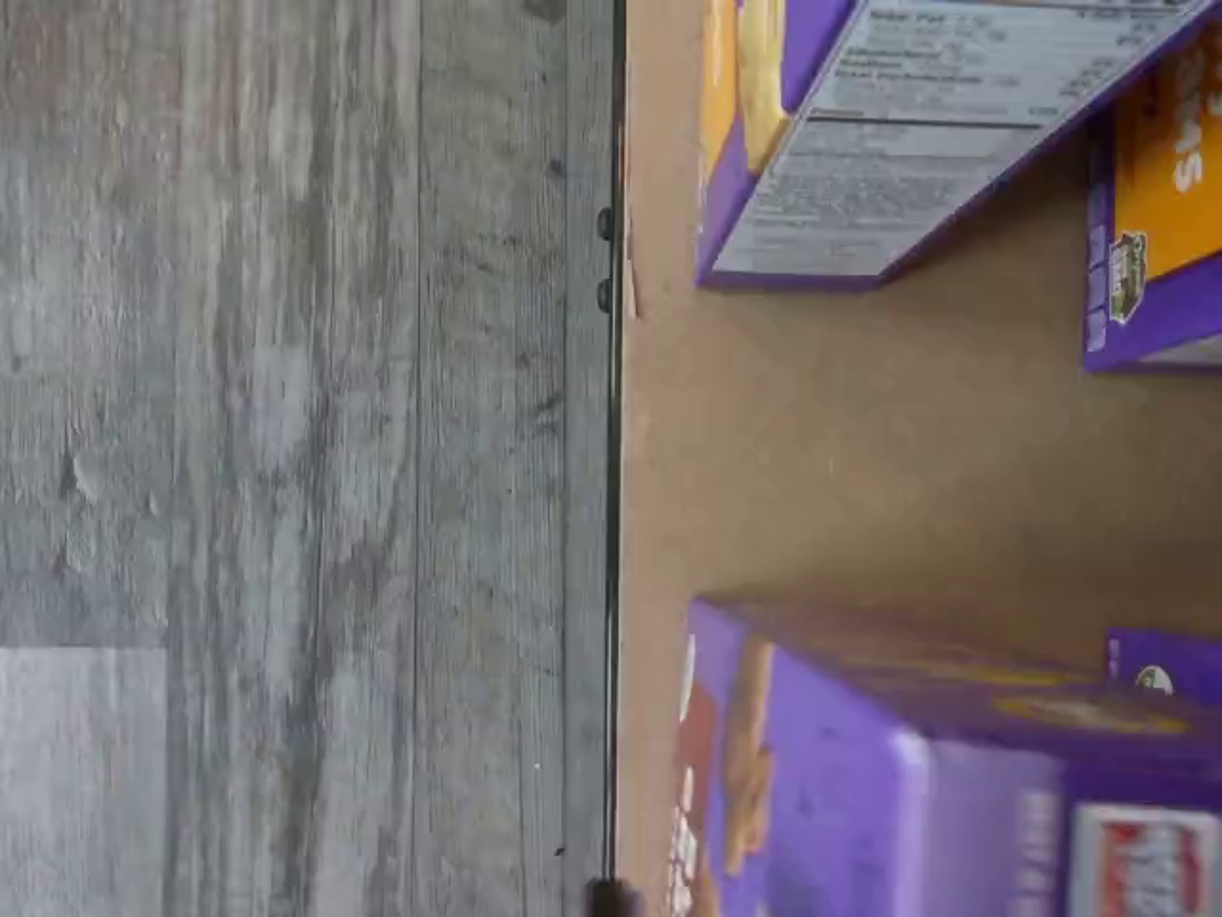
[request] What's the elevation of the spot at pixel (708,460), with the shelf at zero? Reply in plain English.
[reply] It's 0.0cm up.
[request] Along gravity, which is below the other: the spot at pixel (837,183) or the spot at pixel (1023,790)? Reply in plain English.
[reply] The spot at pixel (837,183) is lower.
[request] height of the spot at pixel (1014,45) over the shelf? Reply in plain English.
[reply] It's 15.6cm up.
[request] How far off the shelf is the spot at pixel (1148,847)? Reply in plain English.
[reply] Its height is 20.1cm.
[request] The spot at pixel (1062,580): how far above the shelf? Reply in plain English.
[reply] It's 0.0cm up.
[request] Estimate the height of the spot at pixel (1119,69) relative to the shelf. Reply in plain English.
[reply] Its height is 15.0cm.
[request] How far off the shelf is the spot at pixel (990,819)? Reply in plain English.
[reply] Its height is 20.2cm.
